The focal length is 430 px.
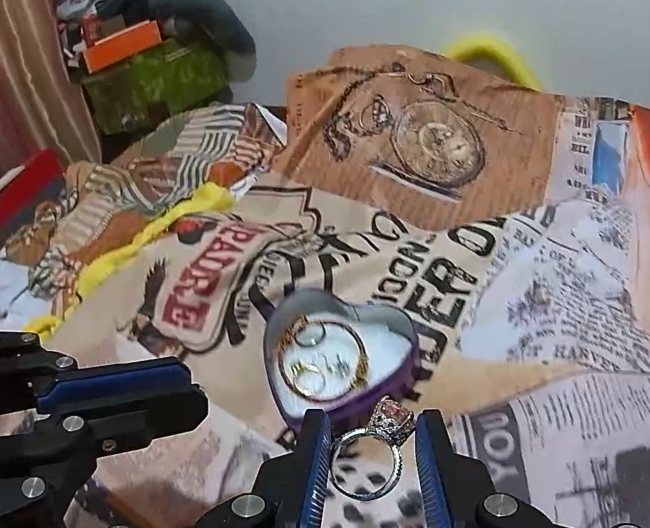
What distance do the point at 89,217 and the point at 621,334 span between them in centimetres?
90.9

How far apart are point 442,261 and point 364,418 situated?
0.475 ft

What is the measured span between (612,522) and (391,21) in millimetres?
1448

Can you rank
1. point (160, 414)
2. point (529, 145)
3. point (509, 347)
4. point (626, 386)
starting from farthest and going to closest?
point (529, 145)
point (509, 347)
point (626, 386)
point (160, 414)

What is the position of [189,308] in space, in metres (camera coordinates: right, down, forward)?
(-0.112, 0.034, 0.342)

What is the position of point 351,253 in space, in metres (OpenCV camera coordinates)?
(0.024, -0.010, 0.392)

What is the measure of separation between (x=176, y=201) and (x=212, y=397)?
699 mm

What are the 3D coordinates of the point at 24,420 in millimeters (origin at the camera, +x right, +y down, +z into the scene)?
(-244, 113, 264)

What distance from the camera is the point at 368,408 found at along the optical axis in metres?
0.246

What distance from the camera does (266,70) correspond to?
1.615m

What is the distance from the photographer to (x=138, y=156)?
3.507ft

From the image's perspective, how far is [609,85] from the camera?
1.003 m

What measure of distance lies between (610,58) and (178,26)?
56.15 inches

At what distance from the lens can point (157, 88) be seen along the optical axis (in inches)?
55.08

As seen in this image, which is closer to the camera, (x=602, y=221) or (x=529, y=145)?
(x=602, y=221)

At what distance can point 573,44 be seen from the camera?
3.266 feet

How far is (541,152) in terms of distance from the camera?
1.797 feet

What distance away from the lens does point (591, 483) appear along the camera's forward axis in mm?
167

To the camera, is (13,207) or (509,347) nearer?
(509,347)

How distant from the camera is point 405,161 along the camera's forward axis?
0.527 m

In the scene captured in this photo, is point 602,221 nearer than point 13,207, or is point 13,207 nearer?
point 602,221

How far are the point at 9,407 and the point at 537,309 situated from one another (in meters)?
0.315

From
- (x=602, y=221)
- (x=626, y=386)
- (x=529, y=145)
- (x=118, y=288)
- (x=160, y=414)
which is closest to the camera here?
(x=160, y=414)
